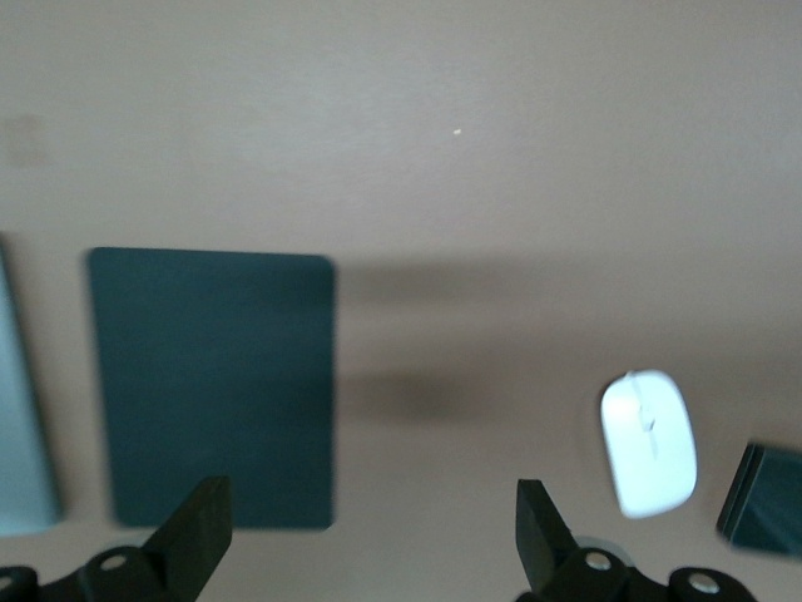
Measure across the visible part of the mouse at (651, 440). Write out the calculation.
Real span ~ 6.4 cm
Opposite edges: (606, 451), (692, 432)
Span in pixels = sqrt((692 - 606)**2 + (451 - 432)**2) = 88 px
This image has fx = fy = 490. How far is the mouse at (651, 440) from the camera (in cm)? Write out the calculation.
Distance = focal length * real span / span in pixels = 490 * 6.4 / 88 = 35.6 cm
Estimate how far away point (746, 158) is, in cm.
32.0
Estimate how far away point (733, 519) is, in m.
0.39
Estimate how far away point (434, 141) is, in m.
0.31
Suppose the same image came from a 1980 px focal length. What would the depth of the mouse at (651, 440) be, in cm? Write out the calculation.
Distance = focal length * real span / span in pixels = 1980 * 6.4 / 88 = 144.0 cm
